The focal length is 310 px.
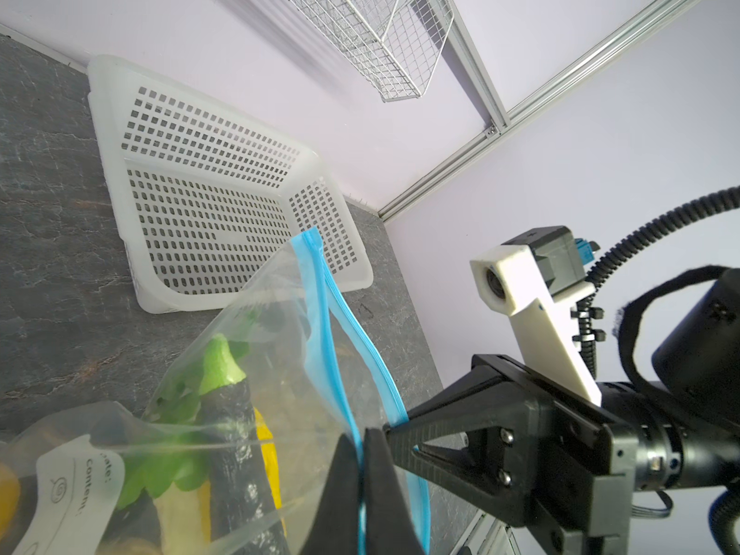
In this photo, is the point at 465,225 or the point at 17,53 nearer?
the point at 17,53

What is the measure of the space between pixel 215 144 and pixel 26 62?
20.2 centimetres

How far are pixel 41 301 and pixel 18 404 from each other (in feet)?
0.265

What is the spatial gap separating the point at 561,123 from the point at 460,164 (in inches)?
9.20

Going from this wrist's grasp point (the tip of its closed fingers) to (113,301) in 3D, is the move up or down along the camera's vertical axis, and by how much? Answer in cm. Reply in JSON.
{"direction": "up", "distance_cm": 2.7}

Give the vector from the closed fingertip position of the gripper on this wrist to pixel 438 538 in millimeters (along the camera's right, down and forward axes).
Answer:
(117, 355, 437)

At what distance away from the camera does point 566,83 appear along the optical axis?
73.2cm

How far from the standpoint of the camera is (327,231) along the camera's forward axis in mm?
548

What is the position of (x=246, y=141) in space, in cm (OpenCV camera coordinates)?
(-18.6, -19.0, 45.5)

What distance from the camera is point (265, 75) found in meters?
0.506

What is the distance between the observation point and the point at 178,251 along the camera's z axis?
0.371 metres

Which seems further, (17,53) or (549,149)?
(549,149)

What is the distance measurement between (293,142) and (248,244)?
0.588 feet

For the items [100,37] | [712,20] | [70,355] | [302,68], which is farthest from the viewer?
[712,20]

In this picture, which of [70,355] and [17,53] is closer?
[70,355]

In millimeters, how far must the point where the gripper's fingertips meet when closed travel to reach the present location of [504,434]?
111

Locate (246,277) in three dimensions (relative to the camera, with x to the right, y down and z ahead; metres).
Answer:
(-0.177, -0.001, 0.437)

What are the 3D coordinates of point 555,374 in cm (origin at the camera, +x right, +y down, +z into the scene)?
(10.3, 5.1, 18.1)

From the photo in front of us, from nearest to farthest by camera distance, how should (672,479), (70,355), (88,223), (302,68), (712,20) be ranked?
(672,479), (70,355), (88,223), (302,68), (712,20)

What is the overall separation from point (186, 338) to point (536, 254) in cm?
34.9

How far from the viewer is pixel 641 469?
0.169 metres

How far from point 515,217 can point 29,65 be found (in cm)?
87.5

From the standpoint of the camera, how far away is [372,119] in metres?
0.664

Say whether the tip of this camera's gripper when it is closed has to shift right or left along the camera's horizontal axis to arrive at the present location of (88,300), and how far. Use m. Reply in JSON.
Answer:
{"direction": "left", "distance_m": 0.264}

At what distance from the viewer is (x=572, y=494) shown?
0.503ft

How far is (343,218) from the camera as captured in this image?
1.778ft

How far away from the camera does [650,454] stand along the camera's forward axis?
0.558 ft
